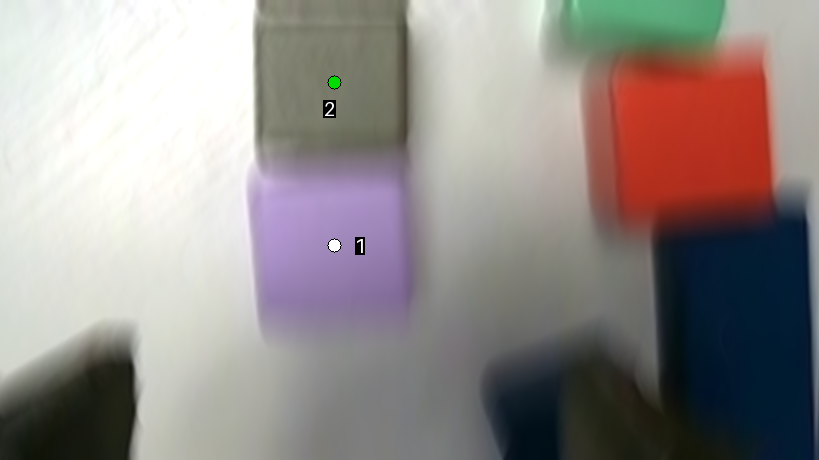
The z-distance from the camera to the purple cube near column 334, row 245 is 0.19 meters.
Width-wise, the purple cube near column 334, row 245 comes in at 0.03 meters.
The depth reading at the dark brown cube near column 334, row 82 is 0.19 meters.
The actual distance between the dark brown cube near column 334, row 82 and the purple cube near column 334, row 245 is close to 0.03 meters.
